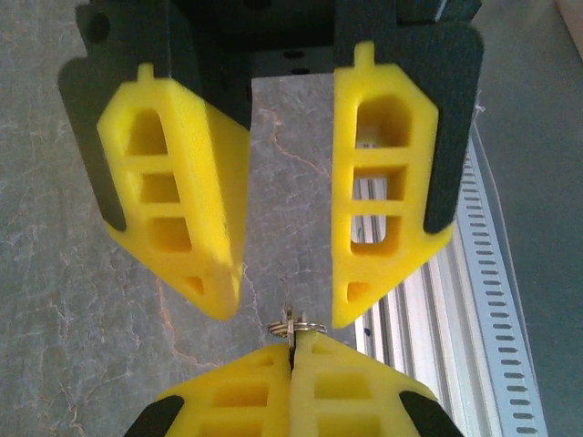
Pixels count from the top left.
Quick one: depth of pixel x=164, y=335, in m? 0.326m.
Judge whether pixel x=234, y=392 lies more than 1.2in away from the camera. Yes.
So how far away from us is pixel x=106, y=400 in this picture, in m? 0.300m.
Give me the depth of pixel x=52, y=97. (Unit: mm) 438mm.
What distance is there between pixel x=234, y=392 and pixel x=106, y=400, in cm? 29.4cm.
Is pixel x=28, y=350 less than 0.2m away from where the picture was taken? No.
